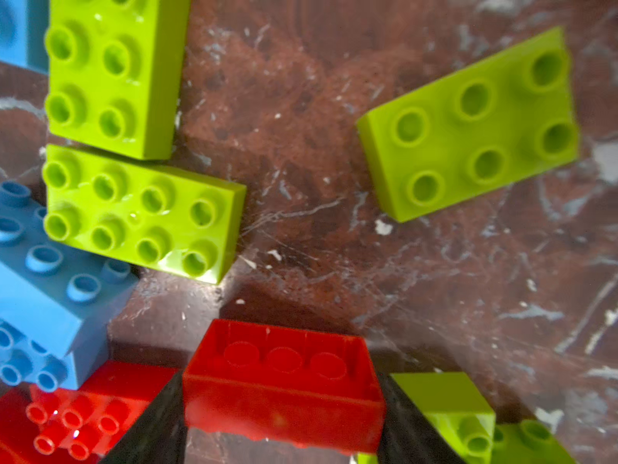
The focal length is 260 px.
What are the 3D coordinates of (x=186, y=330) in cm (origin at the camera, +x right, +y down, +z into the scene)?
(-5.6, 4.2, 11.3)

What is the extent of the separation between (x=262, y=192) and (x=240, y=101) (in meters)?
0.031

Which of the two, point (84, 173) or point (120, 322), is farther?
point (120, 322)

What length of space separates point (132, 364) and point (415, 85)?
0.160m

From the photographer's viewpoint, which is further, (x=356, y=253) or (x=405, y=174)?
(x=356, y=253)

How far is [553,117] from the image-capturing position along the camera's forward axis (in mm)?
76

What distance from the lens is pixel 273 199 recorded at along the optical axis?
9.9cm

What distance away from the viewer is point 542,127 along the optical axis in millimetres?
74

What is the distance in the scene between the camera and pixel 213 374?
3.33 inches

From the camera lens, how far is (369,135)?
8.1 cm

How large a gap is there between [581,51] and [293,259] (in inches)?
4.28

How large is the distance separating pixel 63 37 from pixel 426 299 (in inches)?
5.74

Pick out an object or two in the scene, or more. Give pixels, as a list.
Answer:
- red brick (277, 358)

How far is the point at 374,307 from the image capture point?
4.36 inches

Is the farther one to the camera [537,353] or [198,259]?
[537,353]

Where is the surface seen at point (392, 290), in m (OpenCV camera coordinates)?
(0.032, 0.022, 0.109)

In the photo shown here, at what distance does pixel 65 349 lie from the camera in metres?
0.078

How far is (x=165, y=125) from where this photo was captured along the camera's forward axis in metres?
0.085
